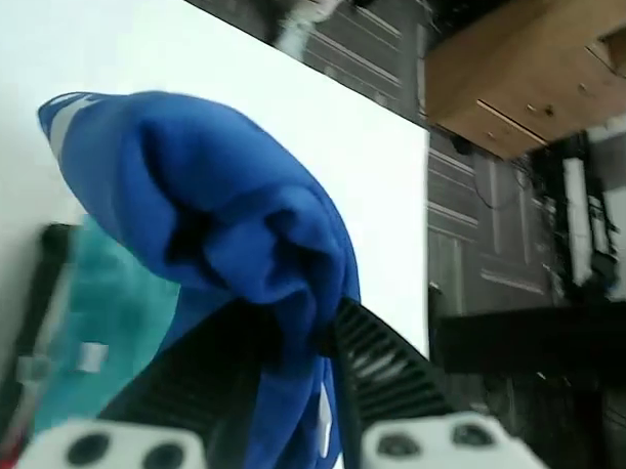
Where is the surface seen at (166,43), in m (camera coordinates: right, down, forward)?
(-0.119, -0.156, 0.380)

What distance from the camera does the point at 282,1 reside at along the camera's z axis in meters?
1.391

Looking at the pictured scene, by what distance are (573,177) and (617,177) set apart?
0.645 ft

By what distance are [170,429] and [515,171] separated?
2.116m

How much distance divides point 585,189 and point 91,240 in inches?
89.12

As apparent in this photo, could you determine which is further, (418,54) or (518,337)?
(418,54)

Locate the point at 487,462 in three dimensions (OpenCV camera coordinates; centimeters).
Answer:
(2.7, 3.5, 7.2)

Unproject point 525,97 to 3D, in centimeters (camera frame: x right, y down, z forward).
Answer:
(72.7, -46.9, 157.2)

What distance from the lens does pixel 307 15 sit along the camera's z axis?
51.52 inches

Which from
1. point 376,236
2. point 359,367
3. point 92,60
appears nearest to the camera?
point 359,367

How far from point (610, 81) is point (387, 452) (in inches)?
71.55

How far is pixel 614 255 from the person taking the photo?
1.984m

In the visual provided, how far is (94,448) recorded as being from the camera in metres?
0.075

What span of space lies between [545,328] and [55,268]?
126.3 centimetres

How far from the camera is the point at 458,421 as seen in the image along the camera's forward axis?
0.080 meters

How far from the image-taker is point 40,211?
0.987 feet

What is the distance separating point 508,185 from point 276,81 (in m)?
1.705

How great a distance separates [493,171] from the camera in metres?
1.866

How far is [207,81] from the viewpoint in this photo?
0.394 m

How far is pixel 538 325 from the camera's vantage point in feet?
4.124

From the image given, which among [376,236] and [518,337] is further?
[518,337]

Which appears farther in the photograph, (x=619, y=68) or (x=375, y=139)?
(x=619, y=68)

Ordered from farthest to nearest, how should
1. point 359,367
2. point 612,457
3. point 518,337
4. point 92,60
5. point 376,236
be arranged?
1. point 612,457
2. point 518,337
3. point 376,236
4. point 92,60
5. point 359,367
